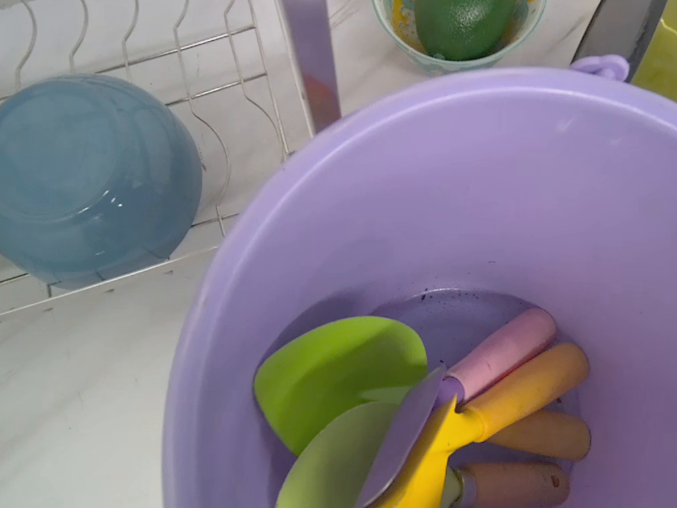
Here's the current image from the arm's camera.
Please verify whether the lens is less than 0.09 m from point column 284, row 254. nope
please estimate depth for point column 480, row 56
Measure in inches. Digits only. 11.7
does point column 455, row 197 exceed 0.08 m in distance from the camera yep
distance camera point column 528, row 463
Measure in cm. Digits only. 24.2
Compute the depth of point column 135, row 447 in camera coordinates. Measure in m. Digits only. 0.290
